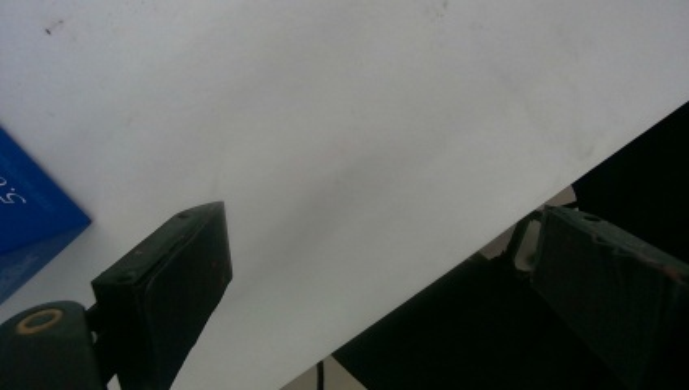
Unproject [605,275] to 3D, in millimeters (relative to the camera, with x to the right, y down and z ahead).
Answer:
(52, 16, 71)

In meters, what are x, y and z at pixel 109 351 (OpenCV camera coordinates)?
(-0.042, 0.028, 0.062)

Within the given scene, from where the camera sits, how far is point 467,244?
211 millimetres

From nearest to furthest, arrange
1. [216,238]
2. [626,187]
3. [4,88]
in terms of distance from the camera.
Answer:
[216,238]
[4,88]
[626,187]

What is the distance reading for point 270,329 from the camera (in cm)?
21.0

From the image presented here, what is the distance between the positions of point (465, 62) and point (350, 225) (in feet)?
0.35

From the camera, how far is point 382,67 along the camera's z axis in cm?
18.3

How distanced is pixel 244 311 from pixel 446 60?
0.18m

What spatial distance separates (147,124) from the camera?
177 millimetres

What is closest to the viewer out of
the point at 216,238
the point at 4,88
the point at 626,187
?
the point at 216,238

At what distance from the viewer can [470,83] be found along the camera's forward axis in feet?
0.62

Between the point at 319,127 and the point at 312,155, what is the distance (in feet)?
0.05

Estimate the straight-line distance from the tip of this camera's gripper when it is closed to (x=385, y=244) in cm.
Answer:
9.5

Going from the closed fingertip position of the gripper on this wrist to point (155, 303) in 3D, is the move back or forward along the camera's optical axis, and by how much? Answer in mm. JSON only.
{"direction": "back", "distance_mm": 50}

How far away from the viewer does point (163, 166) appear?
0.600ft

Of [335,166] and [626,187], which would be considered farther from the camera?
[626,187]

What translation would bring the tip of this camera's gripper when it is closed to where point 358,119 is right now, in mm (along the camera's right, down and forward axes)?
(-3, -48, 74)

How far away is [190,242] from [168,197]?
0.414ft

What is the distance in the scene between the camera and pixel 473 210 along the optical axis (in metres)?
0.21

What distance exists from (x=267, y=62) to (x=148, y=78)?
0.192ft

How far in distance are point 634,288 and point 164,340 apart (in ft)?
0.29

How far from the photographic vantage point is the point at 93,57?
0.17m

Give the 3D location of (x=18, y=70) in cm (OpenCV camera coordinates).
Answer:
(-15.6, -6.0, 16.7)

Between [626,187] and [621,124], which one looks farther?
[626,187]

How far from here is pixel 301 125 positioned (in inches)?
7.30

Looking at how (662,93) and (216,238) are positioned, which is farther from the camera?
(662,93)

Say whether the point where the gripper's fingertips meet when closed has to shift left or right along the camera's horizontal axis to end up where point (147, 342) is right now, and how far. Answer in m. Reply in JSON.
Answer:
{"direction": "left", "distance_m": 0.045}
